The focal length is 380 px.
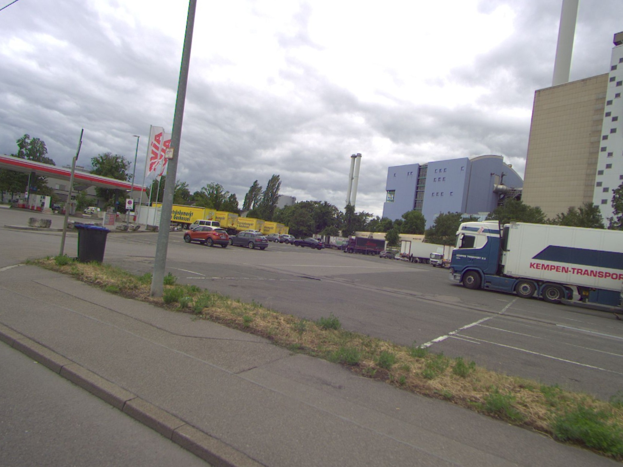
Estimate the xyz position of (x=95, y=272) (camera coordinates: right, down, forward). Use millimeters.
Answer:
(-4959, 873, 9017)

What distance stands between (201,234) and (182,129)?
24.9 m

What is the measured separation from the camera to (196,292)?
7.68 m

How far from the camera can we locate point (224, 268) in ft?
52.0

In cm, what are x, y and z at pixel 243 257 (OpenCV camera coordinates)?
(-430, 150, 2463)

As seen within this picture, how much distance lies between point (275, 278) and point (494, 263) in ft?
43.9

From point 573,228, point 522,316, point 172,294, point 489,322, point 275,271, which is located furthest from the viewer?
point 573,228

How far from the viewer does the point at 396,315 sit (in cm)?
933

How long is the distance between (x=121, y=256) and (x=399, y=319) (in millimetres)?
10592

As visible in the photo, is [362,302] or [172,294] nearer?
[172,294]

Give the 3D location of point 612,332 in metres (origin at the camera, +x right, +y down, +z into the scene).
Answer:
(10.66, 3.38, 13.16)

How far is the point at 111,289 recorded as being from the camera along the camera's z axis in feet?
24.0

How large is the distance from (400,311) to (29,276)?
8.65 m

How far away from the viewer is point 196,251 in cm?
2555

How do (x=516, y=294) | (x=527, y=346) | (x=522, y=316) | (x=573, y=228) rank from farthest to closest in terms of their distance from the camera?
1. (x=573, y=228)
2. (x=516, y=294)
3. (x=522, y=316)
4. (x=527, y=346)

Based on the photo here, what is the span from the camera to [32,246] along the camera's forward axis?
13579 millimetres

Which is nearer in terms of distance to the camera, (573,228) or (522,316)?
(522,316)

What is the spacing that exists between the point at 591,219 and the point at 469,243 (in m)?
61.3

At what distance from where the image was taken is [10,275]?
26.6 feet

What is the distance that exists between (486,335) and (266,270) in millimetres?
12060

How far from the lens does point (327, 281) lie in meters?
17.2

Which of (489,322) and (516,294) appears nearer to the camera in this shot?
(489,322)

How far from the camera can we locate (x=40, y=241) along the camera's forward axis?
15.8 meters
